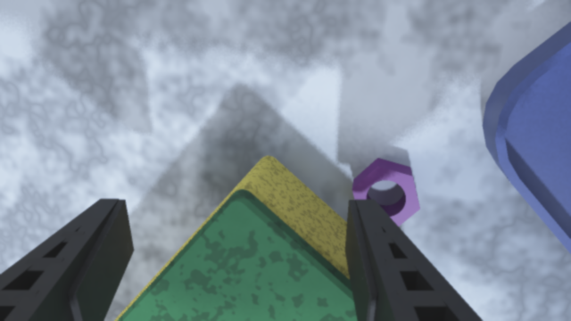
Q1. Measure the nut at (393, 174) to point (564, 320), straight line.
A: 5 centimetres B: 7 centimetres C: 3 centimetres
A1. B

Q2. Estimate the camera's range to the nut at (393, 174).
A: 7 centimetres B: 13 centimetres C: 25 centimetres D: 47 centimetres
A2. B

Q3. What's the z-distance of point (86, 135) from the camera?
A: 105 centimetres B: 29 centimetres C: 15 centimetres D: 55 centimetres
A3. C

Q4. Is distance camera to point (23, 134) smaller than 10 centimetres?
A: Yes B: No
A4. B

